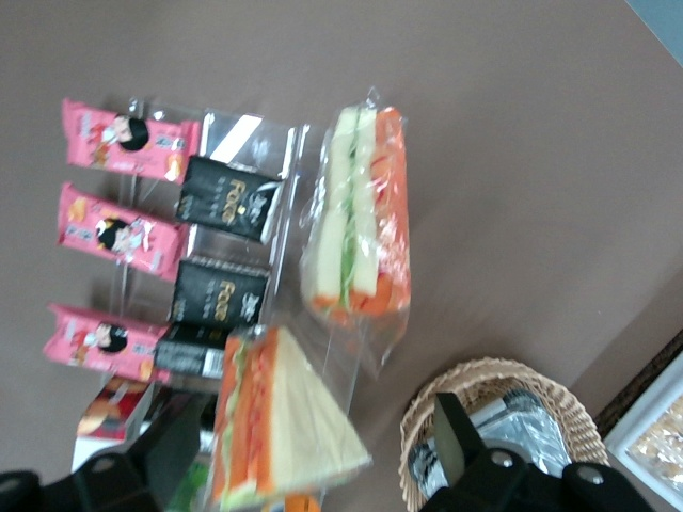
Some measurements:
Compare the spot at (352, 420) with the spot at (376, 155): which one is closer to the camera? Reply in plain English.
In the depth comparison of the spot at (352, 420) and the spot at (376, 155), the closer one is the spot at (376, 155).

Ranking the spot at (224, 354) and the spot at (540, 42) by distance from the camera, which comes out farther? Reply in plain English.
Between the spot at (224, 354) and the spot at (540, 42), the greater distance from the camera belongs to the spot at (540, 42).

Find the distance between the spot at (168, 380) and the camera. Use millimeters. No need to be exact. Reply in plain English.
The estimated depth of the spot at (168, 380) from the camera is 382 mm.

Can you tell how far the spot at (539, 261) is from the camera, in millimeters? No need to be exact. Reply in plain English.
The z-distance from the camera to the spot at (539, 261) is 481 mm.

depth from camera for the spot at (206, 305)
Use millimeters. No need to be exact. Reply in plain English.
From where the picture was taken, the spot at (206, 305) is about 334 mm away.

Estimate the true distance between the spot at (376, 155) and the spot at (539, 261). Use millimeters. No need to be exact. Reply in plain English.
From the spot at (376, 155) to the spot at (539, 261) it is 317 mm.

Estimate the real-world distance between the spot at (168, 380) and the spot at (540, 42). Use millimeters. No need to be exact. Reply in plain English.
From the spot at (168, 380) to the spot at (540, 42) it is 506 mm.

